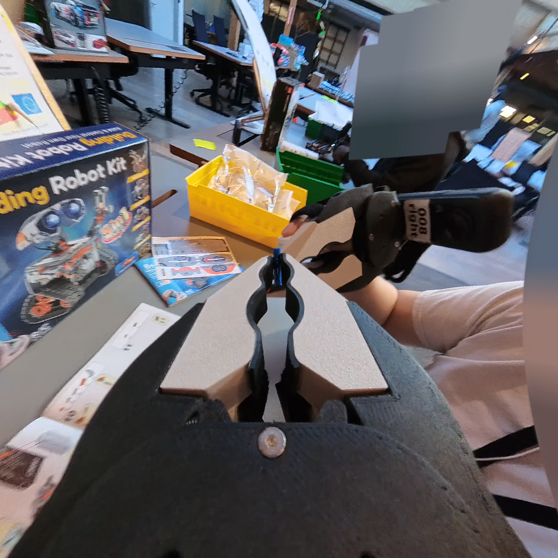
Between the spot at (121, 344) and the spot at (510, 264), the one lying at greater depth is the spot at (510, 264).
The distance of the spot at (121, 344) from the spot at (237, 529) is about 15.4 inches.
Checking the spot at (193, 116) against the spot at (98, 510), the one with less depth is the spot at (98, 510).
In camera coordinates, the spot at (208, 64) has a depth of 146.5 inches.
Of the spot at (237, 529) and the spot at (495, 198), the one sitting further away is the spot at (495, 198).
